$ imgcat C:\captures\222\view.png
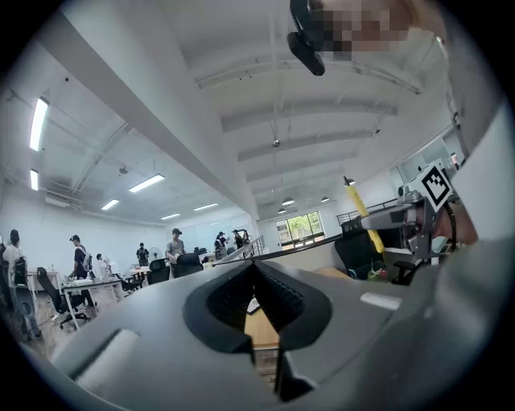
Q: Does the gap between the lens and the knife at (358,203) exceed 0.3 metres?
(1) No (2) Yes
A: (1)
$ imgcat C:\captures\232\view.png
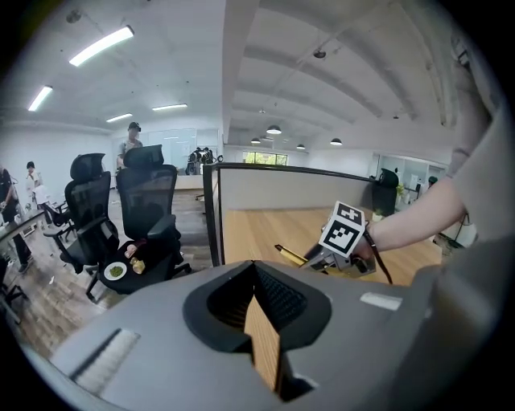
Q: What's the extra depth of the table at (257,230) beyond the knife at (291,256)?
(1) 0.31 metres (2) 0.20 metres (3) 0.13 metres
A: (2)
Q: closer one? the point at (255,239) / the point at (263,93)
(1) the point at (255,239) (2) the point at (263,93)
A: (1)
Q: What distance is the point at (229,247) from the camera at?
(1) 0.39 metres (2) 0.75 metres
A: (1)
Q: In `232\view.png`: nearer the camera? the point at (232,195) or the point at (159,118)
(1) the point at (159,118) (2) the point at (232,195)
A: (2)
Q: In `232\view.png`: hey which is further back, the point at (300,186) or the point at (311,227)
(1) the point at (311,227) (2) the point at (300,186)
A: (2)
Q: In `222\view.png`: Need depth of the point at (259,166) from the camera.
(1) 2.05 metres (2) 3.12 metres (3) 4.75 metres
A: (3)
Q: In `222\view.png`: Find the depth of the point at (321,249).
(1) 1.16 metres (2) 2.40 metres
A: (1)
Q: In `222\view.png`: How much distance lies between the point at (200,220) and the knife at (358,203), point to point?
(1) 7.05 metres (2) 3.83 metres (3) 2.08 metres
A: (1)
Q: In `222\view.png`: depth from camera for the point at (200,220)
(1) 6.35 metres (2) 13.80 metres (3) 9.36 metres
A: (1)
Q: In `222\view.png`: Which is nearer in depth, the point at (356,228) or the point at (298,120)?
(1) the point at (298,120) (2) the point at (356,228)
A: (2)
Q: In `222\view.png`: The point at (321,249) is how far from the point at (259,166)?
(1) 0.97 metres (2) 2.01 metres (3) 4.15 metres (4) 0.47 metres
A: (3)
